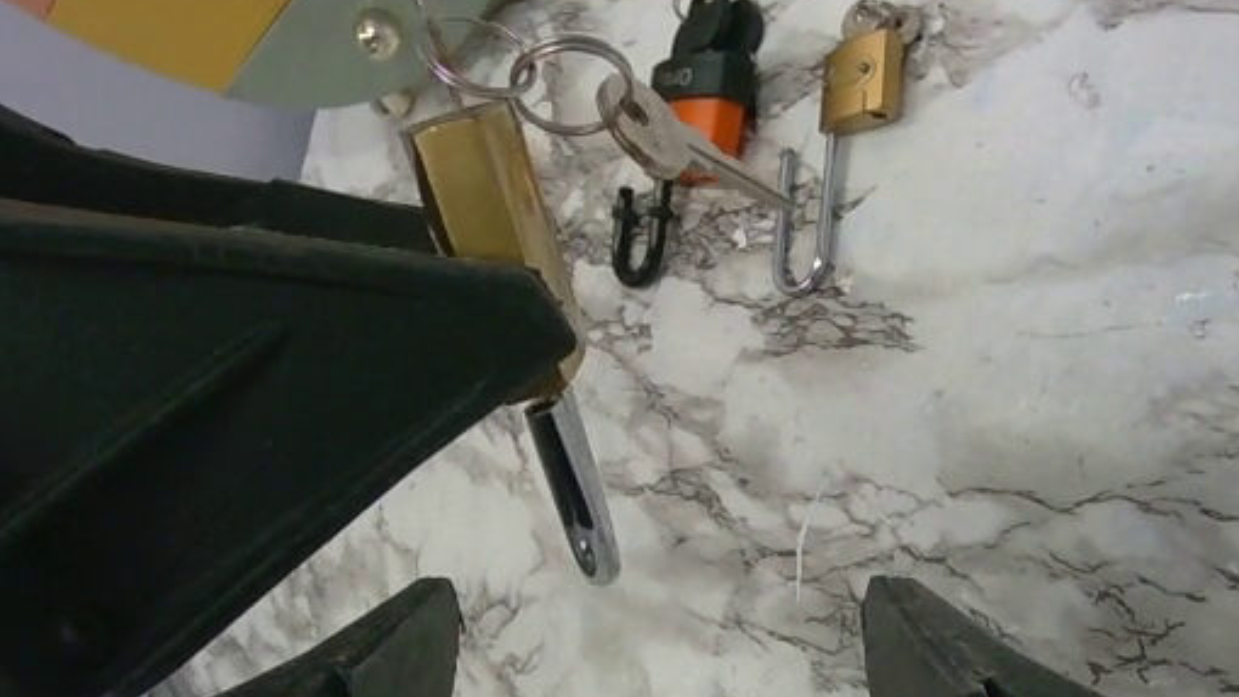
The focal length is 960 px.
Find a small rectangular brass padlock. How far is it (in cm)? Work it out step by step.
Position in the image: (863, 69)
Edge pixels: (863, 35), (863, 129)
Span in the image = 129 - 35 = 94 px
Physical span ≈ 2.9 cm
Depth = focal length · physical span / span in the image = 960 · 2.9 / 94 = 29.6 cm
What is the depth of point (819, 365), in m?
0.32
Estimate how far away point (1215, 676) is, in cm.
21.9
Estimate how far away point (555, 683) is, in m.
0.39
